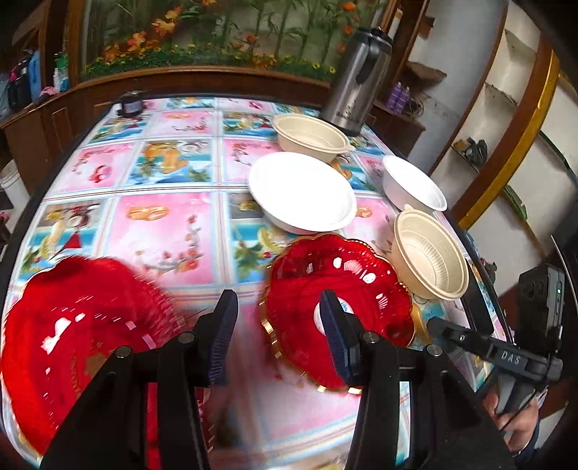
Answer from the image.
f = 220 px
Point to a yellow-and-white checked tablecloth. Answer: No yellow-and-white checked tablecloth in view, so I can't say.
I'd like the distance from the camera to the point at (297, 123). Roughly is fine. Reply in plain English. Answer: I'd estimate 41cm.
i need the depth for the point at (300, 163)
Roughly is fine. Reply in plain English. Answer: It's about 29cm away.
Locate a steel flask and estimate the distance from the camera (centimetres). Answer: (356, 80), 39cm
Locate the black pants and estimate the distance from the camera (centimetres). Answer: I can't find the black pants in this picture.
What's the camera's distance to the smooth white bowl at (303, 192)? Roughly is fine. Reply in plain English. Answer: The depth is 30cm.
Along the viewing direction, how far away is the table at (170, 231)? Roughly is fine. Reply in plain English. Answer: I'd estimate 23cm.
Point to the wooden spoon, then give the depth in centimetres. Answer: This photo doesn't show any wooden spoon.
